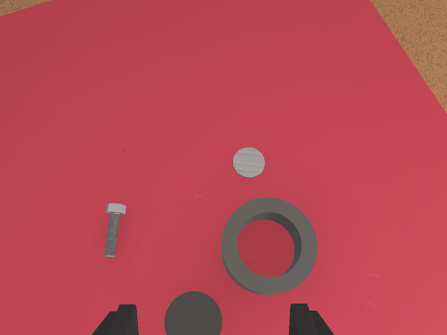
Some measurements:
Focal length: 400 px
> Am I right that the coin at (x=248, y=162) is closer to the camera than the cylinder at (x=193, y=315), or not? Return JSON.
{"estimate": false}
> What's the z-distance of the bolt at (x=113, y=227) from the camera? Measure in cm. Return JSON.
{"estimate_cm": 21.1}
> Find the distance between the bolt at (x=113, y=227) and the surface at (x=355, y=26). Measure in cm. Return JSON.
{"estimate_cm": 19.9}
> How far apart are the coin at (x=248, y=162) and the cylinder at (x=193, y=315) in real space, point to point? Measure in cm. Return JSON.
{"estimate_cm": 9.6}
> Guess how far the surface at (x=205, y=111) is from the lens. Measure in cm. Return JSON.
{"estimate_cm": 24.1}
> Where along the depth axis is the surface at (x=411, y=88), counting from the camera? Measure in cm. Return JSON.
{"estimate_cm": 24.9}
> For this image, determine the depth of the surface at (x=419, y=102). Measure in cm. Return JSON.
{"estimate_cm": 24.6}
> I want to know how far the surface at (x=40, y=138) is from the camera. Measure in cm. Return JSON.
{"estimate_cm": 23.3}
